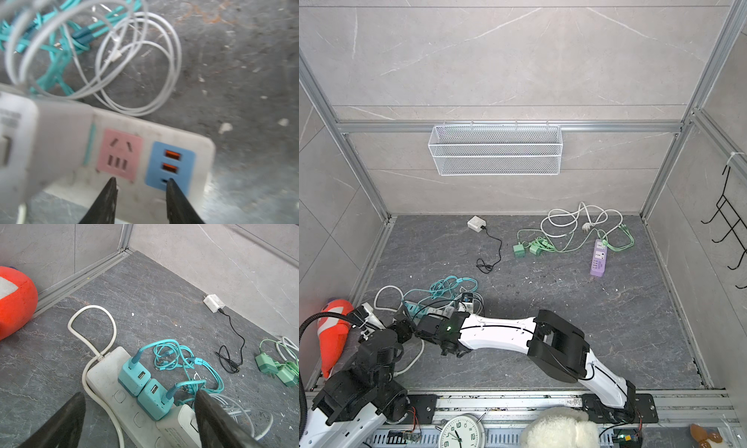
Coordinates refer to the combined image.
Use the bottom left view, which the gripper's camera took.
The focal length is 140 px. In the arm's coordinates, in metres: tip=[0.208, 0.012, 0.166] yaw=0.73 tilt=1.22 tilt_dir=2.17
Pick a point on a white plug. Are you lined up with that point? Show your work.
White plug: at (177, 426)
Spot straight below the gripper: (103, 432)
Offset right in the image ≈ 0.077 m
Offset up in the image ≈ -0.001 m
Image right, in the arm's axes = (cos(yaw), sin(yaw)) = (cos(0.73), sin(0.73)) = (0.745, 0.667)
Image up, in the arm's axes = (-sin(yaw), cos(yaw)) = (-0.667, 0.745)
Move = offset right * image right + offset up * image up = 0.077 * (0.745, 0.667) + (-0.001) * (-0.667, 0.745) = (0.058, 0.051) m
New position = tip + move = (0.208, 0.012) + (0.058, 0.051) = (0.266, 0.063) m
Distance to move = sqrt(0.058^2 + 0.051^2) = 0.077 m
Lined up (within 0.02 m)? 0.077 >= 0.02, so no
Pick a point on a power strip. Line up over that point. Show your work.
Power strip: at (105, 374)
Spot straight below the gripper: (103, 432)
Offset right in the image ≈ -0.012 m
Offset up in the image ≈ 0.068 m
Image right, in the arm's axes = (cos(yaw), sin(yaw)) = (cos(0.73), sin(0.73)) = (0.745, 0.667)
Image up, in the arm's axes = (-sin(yaw), cos(yaw)) = (-0.667, 0.745)
Move = offset right * image right + offset up * image up = -0.012 * (0.745, 0.667) + 0.068 * (-0.667, 0.745) = (-0.054, 0.043) m
New position = tip + move = (0.208, 0.012) + (-0.054, 0.043) = (0.154, 0.055) m
Distance to move = sqrt((-0.054)^2 + 0.043^2) = 0.069 m
Lined up to begin with (within 0.02 m)? 0.069 >= 0.02, so no
